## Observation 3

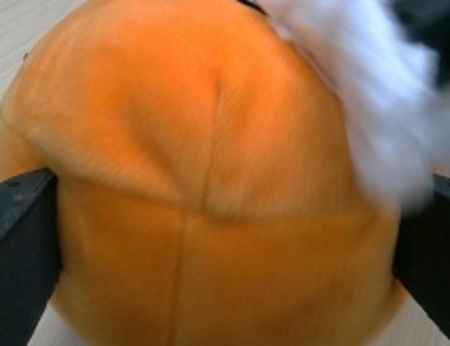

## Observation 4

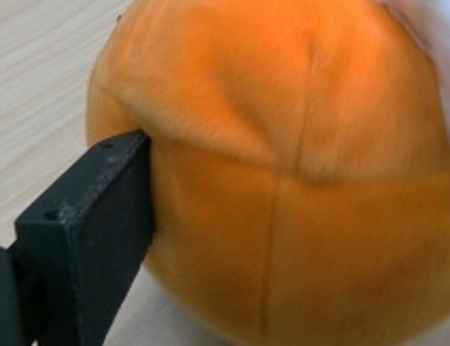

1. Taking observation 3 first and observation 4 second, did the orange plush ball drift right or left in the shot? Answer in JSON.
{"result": "right"}
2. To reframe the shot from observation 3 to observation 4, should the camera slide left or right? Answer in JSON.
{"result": "left"}
